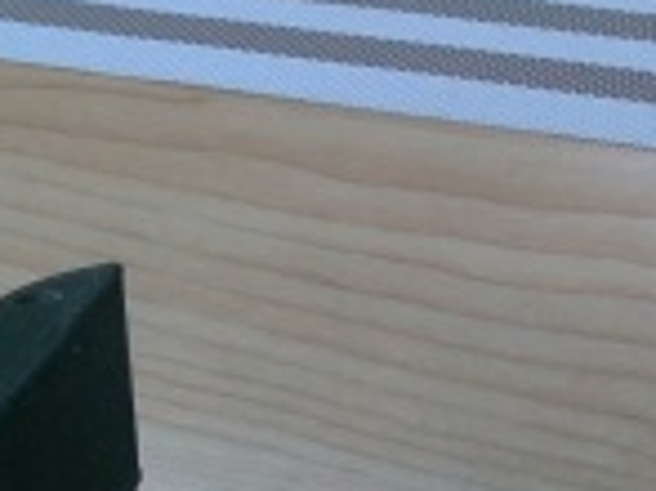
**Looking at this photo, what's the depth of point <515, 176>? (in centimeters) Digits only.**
20.9

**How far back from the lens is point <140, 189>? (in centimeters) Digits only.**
21.7

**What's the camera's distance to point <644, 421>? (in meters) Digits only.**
0.168

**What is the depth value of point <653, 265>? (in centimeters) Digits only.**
19.0

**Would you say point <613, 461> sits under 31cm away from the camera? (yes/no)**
Yes

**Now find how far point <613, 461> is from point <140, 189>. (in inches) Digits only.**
4.5

